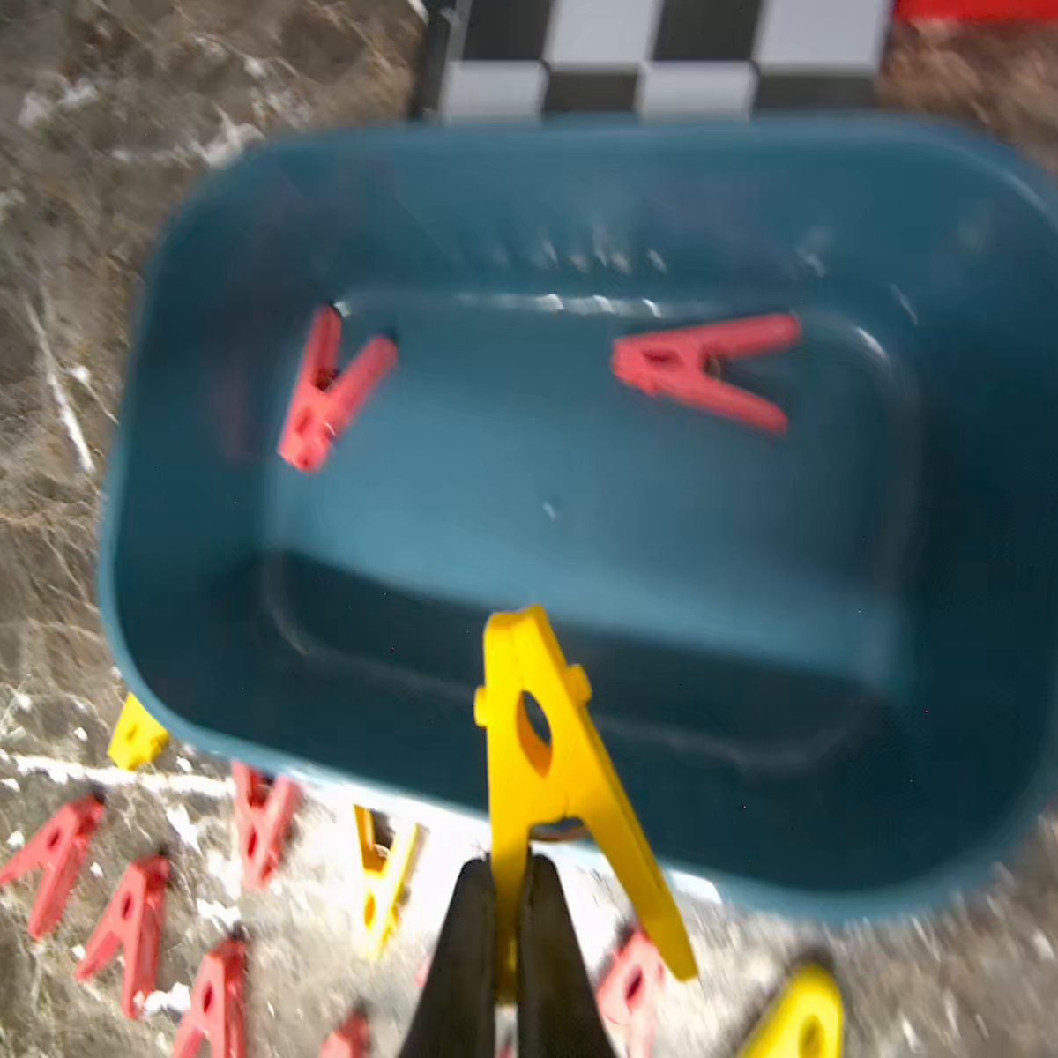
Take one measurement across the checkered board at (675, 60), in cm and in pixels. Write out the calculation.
Real size ≈ 13.8 cm
Edges: (425, 60), (878, 60)
Size in the image = 878 − 425 = 453 px
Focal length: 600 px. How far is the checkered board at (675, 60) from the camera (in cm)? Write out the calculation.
Depth = focal length × real size ÷ size in the image = 600 × 13.8 ÷ 453 = 18.3 cm
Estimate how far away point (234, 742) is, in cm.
16.3
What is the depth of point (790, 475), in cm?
19.0
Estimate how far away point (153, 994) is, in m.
0.24
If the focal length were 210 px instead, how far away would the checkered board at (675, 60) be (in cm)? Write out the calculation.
Depth = focal length × real size ÷ size in the image = 210 × 13.8 ÷ 453 = 6.4 cm
